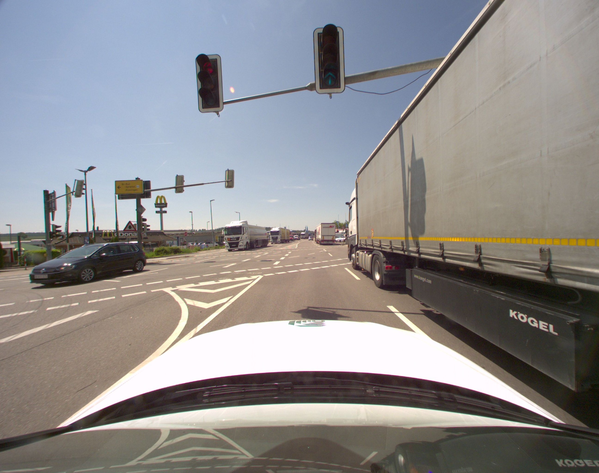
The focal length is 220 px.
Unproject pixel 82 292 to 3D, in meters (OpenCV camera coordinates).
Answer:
(-6.81, 1.74, 6.90)

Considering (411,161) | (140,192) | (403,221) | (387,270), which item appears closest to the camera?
(411,161)

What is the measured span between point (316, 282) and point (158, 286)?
510 cm

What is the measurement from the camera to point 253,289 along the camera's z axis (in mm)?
6628

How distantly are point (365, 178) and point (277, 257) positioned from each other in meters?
11.0

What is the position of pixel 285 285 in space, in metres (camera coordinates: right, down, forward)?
(-0.56, 1.55, 7.04)

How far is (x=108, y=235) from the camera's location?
1478 inches

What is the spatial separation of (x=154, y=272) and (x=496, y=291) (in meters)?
13.0

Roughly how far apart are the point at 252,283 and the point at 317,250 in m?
16.4

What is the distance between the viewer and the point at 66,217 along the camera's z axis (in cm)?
2622

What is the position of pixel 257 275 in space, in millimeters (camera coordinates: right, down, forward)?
(-1853, 1576, 8938)

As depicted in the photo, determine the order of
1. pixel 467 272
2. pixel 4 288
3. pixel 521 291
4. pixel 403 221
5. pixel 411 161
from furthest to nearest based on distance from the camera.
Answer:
pixel 4 288 > pixel 403 221 > pixel 411 161 > pixel 467 272 > pixel 521 291

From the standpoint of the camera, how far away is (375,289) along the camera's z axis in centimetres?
619

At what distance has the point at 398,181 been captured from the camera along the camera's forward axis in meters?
4.89

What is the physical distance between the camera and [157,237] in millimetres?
43130

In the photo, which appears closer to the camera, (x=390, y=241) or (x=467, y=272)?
(x=467, y=272)

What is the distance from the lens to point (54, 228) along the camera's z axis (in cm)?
1800

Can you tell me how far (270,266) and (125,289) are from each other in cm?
600

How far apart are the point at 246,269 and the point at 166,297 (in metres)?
4.89

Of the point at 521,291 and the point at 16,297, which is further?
the point at 16,297

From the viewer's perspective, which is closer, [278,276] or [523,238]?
[523,238]

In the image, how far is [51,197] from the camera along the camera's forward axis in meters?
18.0

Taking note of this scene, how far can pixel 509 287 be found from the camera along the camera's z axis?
279 centimetres
